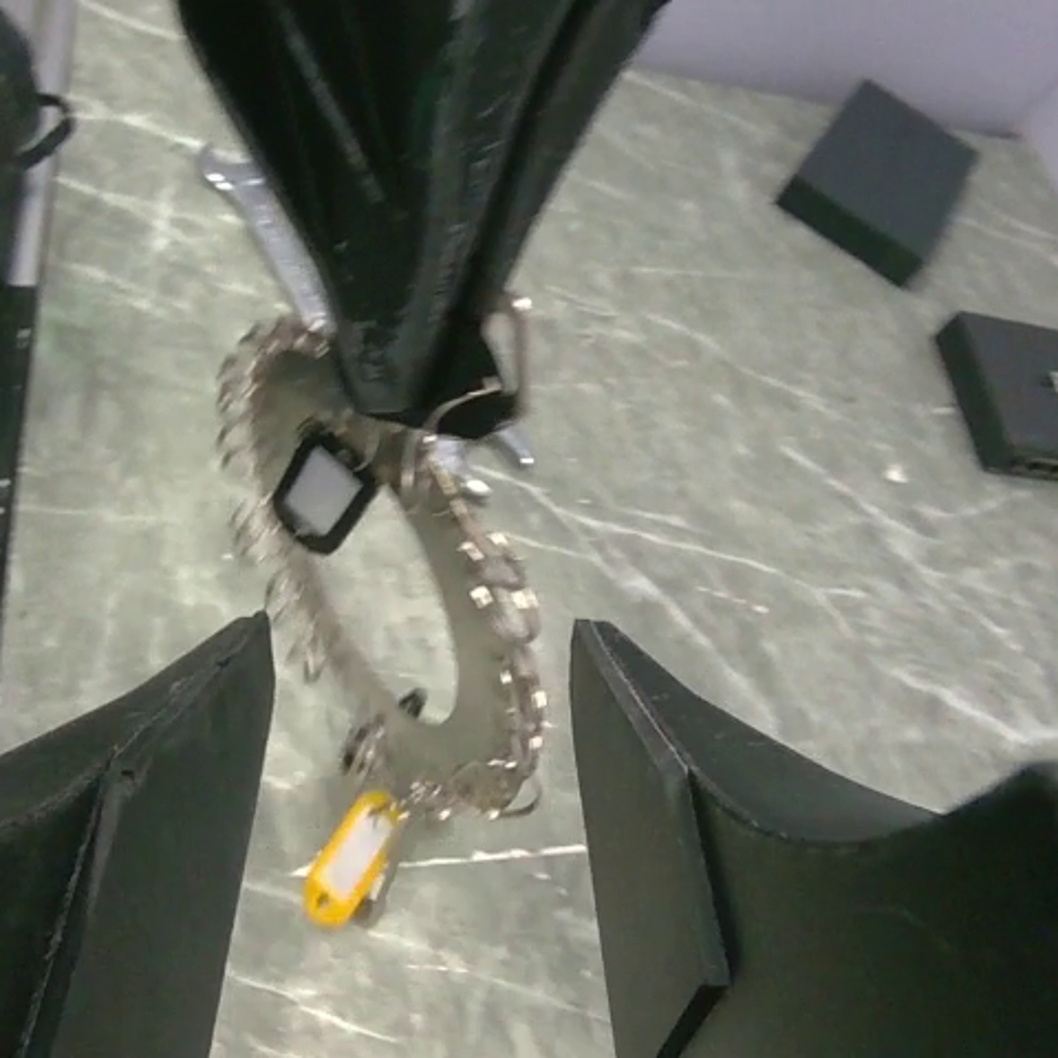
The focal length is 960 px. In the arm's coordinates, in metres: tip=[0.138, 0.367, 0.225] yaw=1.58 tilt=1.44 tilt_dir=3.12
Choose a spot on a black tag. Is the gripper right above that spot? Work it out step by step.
Black tag: pixel (322, 494)
Going straight down, the gripper lands at: (279, 908)
Gap right in the picture ≈ -0.014 m, after correcting for the viewing angle (in raw pixels, the point is right of the landing spot)
Gap up in the picture ≈ 0.053 m
Picture right, in the arm's axes = (cos(yaw), sin(yaw)) = (cos(1.58), sin(1.58)) = (-0.009, 1.000)
Picture up, in the arm's axes = (-sin(yaw), cos(yaw)) = (-1.000, -0.009)
Move = gap right × picture right + gap up × picture up = -0.014 × (-0.009, 1.000) + 0.053 × (-1.000, -0.009) = (-0.053, -0.014) m
Goal = tip + move = (0.138, 0.367) + (-0.053, -0.014) = (0.085, 0.353) m
Distance to move = √((-0.053)² + (-0.014)²) = 0.055 m
Lined up (within 0.02 m)? 0.055 ≥ 0.02, so no
